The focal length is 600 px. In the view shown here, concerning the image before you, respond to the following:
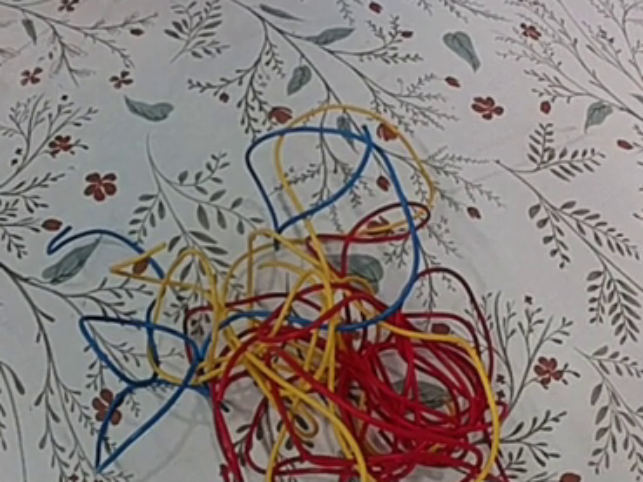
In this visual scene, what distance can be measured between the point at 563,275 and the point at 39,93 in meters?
0.281

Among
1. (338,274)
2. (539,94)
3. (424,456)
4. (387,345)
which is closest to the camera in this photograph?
(424,456)

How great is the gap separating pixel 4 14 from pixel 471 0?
0.293 metres

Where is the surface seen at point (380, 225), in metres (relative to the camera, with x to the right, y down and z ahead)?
(0.026, -0.007, 0.264)

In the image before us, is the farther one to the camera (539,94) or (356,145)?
(539,94)

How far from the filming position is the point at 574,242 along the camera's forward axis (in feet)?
0.883

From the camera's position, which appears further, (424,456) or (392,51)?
(392,51)

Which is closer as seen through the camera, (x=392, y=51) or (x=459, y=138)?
(x=459, y=138)

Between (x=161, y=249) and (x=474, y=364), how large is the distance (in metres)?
0.140

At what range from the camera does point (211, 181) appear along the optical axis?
0.268m

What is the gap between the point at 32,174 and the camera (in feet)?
0.864

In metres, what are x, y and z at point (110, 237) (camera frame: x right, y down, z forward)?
(-0.093, -0.002, 0.250)

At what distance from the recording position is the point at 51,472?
200mm

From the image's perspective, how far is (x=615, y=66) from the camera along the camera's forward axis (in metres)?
0.336

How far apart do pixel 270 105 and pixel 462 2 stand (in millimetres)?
151

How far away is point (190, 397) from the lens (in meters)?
0.220

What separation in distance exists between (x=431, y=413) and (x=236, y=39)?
0.721 feet

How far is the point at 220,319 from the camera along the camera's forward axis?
0.202 metres

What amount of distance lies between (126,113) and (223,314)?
0.132 metres

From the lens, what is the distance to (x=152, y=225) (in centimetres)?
25.5

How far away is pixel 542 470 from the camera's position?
8.54 inches

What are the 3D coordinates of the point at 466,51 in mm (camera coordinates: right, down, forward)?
(84, -109, 325)

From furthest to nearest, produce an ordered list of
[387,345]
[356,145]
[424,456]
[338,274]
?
[356,145], [338,274], [387,345], [424,456]
